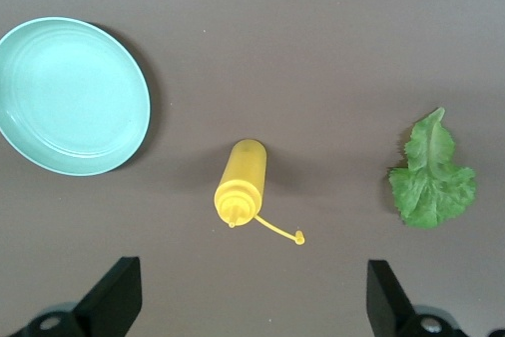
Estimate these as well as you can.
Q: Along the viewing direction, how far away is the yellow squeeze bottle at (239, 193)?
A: Looks like 37.3 centimetres.
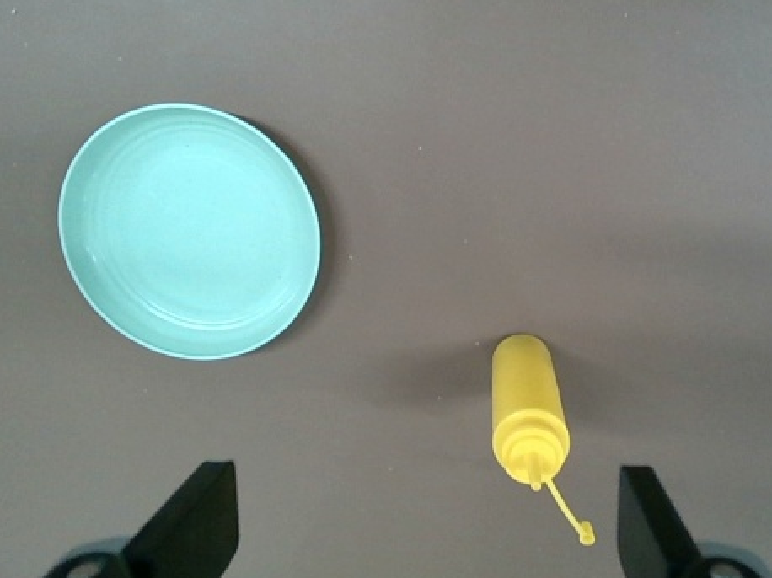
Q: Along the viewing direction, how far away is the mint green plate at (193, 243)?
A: Looks like 51.1 centimetres.
